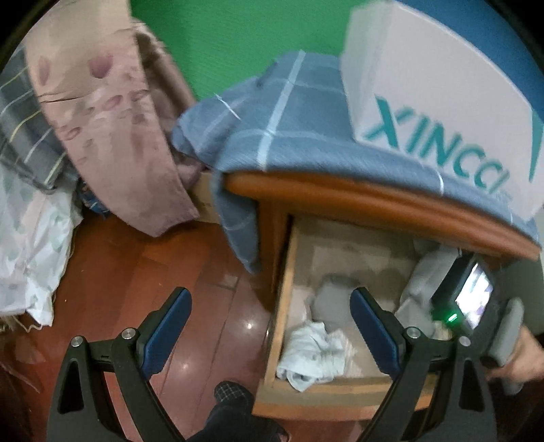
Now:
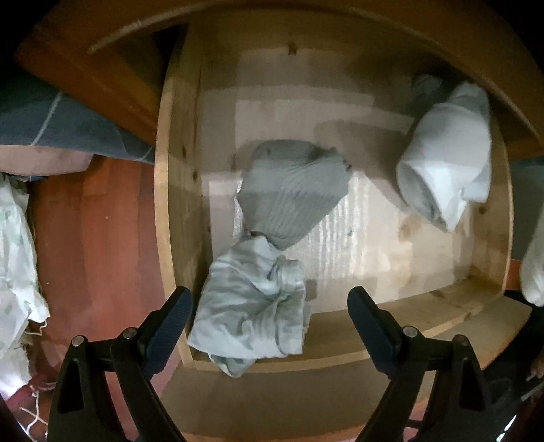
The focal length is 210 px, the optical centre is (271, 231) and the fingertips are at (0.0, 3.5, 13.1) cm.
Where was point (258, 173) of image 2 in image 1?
[325, 290]
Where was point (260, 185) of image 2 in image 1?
[326, 296]
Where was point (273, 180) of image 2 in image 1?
[332, 294]
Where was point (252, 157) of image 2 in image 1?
[322, 281]
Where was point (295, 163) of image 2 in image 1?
[344, 287]
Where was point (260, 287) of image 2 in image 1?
[321, 345]
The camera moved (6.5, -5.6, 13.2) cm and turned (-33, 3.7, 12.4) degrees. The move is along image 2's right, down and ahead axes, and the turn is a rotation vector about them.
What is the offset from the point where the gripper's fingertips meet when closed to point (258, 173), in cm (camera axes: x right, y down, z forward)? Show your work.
In image 1: (325, 290)
Lens distortion: too large to triangulate
Estimated depth ≈ 14.1 cm
Right of the camera = (x - centre x) * depth / focal length = (258 - 271) * 14.1 / 210 = -0.9 cm
Down from the camera = (y - centre y) * depth / focal length = (173 - 231) * 14.1 / 210 = -3.9 cm
Offset = (right, down, depth) - fingertips = (-0.9, -3.9, 14.1) - (0.0, 3.5, 13.1) = (-0.9, -7.4, 1.0) cm
Would the fingertips close on that exact spot? no
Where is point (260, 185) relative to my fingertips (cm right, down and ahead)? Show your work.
In image 1: (326, 296)
Lens distortion: too large to triangulate
Estimated depth ≈ 14.1 cm
Right of the camera = (x - centre x) * depth / focal length = (260 - 271) * 14.1 / 210 = -0.7 cm
Down from the camera = (y - centre y) * depth / focal length = (185 - 231) * 14.1 / 210 = -3.1 cm
Offset = (right, down, depth) - fingertips = (-0.7, -3.1, 14.1) - (0.0, 3.5, 13.1) = (-0.7, -6.6, 1.0) cm
Would the fingertips close on that exact spot? no
